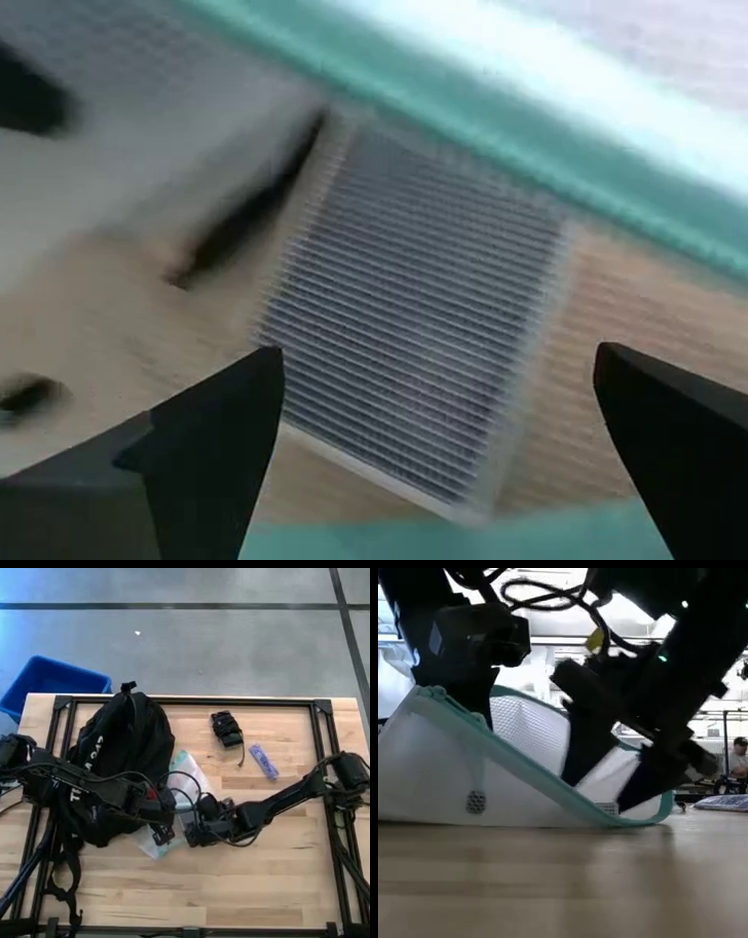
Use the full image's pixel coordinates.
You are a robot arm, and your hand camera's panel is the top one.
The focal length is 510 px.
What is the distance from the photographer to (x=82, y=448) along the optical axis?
65 millimetres

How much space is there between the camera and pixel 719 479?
7.0cm

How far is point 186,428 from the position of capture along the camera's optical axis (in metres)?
0.069

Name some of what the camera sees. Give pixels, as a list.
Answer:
- small grey ribbed tag [411, 365]

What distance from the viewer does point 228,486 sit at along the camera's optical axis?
0.080 meters

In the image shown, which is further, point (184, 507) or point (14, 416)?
point (14, 416)

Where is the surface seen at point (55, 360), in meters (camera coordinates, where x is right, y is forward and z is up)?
(-0.099, 0.160, -0.025)

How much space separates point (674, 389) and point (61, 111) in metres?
0.128

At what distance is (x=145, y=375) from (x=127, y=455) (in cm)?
9.5

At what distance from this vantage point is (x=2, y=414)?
0.160 metres

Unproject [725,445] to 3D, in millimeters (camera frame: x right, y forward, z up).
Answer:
(49, 68, -23)

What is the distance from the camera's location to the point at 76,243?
0.561 ft

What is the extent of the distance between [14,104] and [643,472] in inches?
5.37

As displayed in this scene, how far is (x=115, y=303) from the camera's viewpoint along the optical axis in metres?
0.160

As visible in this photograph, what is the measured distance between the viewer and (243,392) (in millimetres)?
85

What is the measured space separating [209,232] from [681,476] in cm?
13.6

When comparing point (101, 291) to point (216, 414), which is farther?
point (101, 291)
